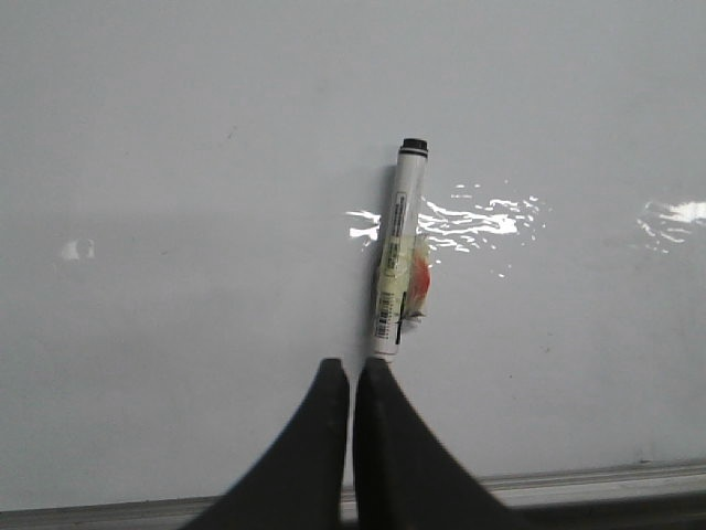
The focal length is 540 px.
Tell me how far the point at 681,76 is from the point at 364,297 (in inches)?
8.36

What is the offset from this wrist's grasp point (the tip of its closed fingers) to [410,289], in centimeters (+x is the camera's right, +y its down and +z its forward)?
(3.0, -0.9, 16.6)

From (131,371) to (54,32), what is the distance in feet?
0.578

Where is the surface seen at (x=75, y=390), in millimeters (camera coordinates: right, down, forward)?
(-145, 77, 287)

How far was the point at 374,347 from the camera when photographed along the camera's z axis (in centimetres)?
27.8

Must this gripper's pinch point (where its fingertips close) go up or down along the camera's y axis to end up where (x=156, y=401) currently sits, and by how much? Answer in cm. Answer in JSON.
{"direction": "down", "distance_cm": 5.1}

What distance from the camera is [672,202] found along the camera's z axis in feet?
1.011

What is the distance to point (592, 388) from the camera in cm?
31.1

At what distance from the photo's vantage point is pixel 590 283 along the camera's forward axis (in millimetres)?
308

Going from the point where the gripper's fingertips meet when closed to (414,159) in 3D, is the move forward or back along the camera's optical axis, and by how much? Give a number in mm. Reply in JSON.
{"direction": "forward", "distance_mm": 150}

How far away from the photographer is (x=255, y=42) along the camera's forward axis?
0.284m

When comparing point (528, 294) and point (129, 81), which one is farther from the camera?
point (528, 294)

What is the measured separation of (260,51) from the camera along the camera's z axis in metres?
0.284

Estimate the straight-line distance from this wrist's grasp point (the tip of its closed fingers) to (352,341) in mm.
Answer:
183

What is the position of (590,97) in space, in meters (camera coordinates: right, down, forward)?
(0.130, -0.079, 0.300)

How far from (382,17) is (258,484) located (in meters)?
0.266

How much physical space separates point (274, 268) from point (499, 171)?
134mm

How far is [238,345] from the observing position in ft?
0.962

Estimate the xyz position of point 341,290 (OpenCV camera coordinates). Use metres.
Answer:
(-0.007, 0.026, 0.296)

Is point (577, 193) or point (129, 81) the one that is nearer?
point (129, 81)

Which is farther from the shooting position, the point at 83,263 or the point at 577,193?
the point at 577,193

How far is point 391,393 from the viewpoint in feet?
0.315

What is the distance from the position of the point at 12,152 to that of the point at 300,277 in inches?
6.20

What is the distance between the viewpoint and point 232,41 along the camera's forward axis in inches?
11.13

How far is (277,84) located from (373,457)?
9.37 inches
